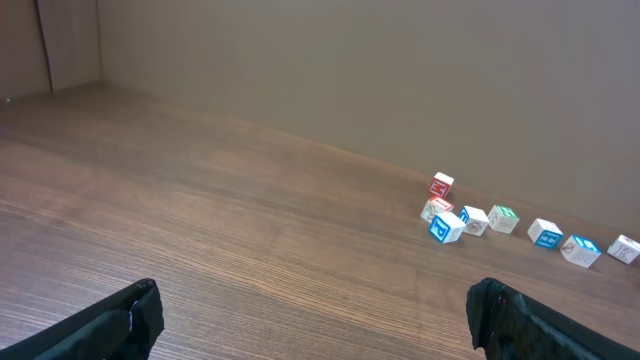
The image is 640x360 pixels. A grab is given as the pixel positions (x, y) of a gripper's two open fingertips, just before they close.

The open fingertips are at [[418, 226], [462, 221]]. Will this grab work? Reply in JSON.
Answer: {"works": false, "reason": "blocked"}

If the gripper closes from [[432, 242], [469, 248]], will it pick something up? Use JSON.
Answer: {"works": false, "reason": "slips"}

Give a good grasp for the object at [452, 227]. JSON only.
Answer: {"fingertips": [[422, 233], [470, 238]]}

